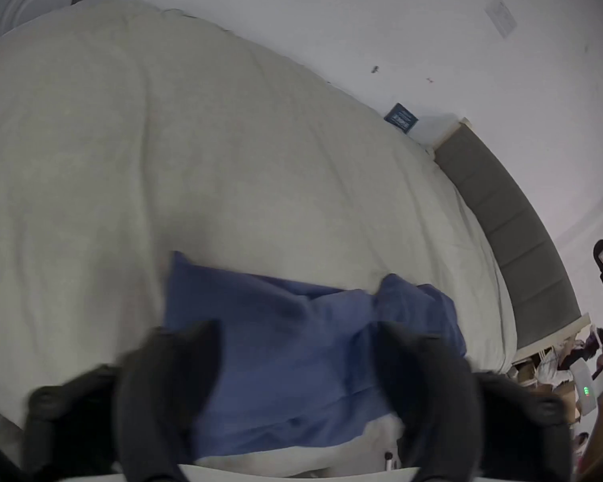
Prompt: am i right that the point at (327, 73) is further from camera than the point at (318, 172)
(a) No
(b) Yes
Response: b

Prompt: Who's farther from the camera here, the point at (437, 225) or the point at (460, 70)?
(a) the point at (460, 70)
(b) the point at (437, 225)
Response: a

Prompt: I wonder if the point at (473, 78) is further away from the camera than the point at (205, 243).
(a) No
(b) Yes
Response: b

